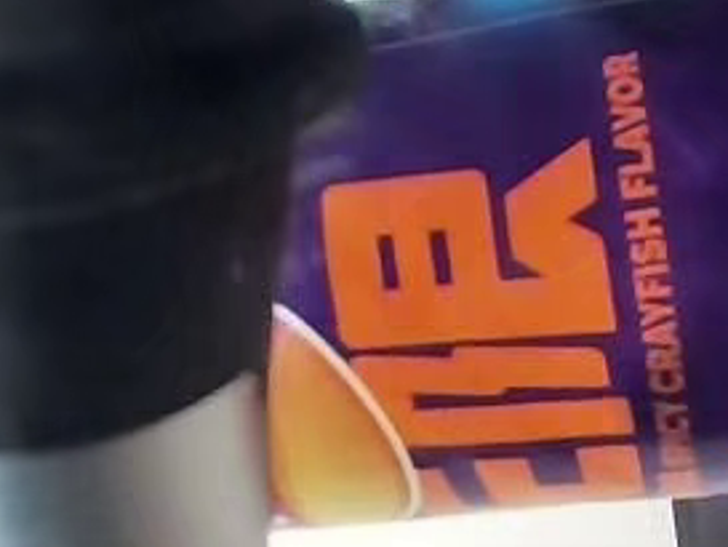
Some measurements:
Prompt: Can you tell how far pixel (481, 478) is from the camera?
(A) 10 cm
(B) 19 cm
Response: A

Prompt: Can you tell how far pixel (497, 345) is from the camera?
(A) 9 cm
(B) 14 cm
Response: A

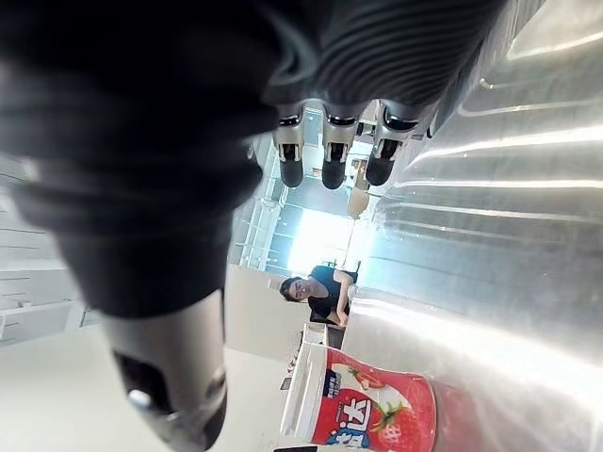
Prompt: Can you tell how far pixel (550, 144) is from the camera?
(A) 59 cm
(B) 38 cm
(C) 25 cm
(D) 16 cm
Response: D

Prompt: Can you tell how far pixel (167, 438) is from the camera?
(A) 4 cm
(B) 8 cm
Response: B

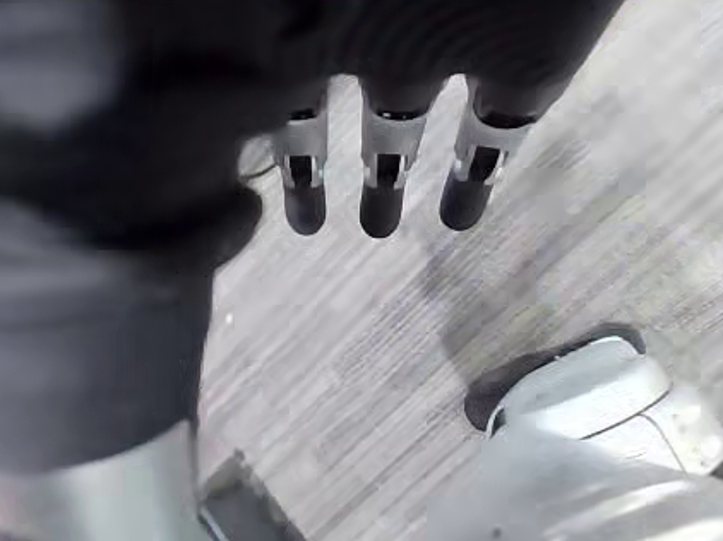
Prompt: Can you tell how far pixel (693, 250) is from the camera?
(A) 57 cm
(B) 94 cm
Response: A

Prompt: Can you tell how far pixel (391, 404) is from the camera?
(A) 62 cm
(B) 127 cm
(C) 531 cm
(D) 260 cm
Response: A

